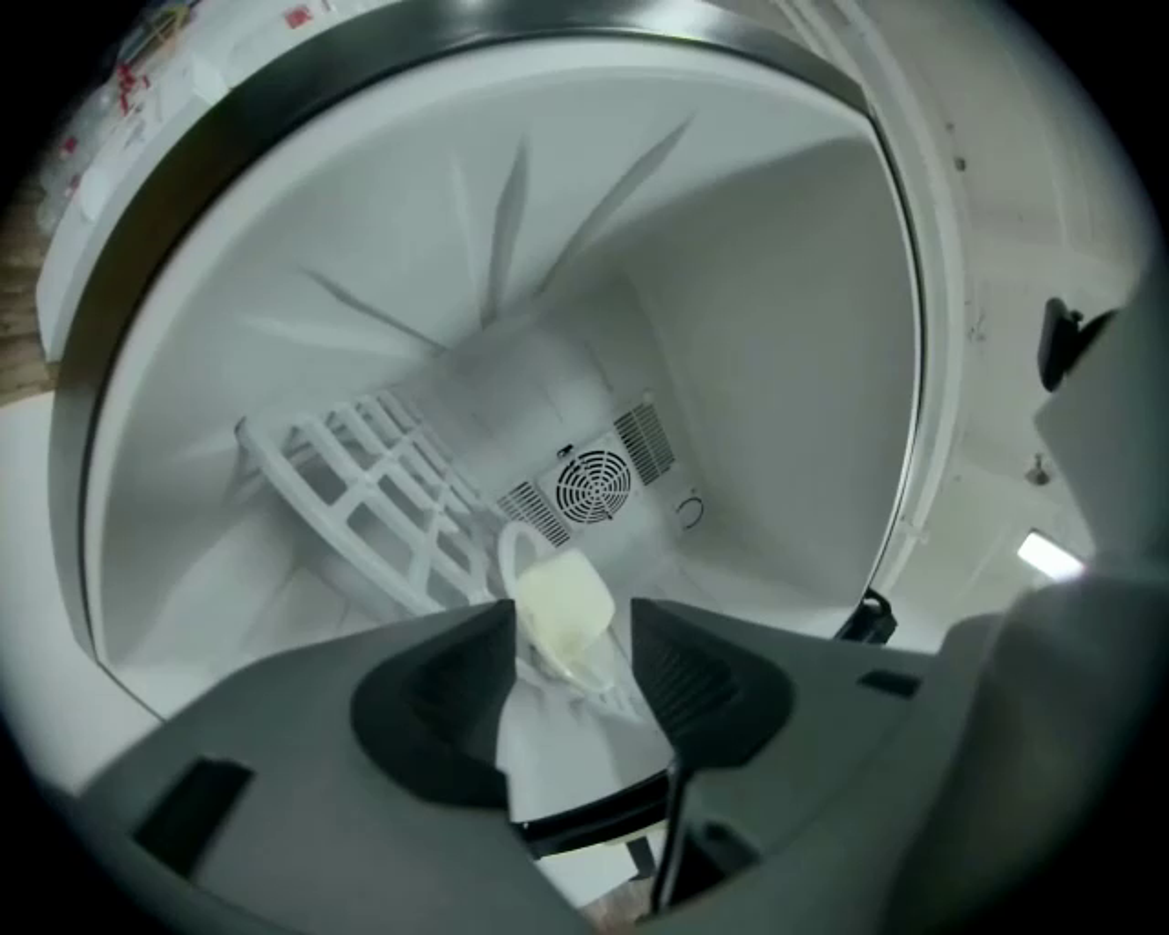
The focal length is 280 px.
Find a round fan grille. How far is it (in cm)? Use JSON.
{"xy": [594, 484], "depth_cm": 27.5}
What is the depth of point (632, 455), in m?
0.289
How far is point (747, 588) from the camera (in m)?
0.278
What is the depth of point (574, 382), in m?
0.242
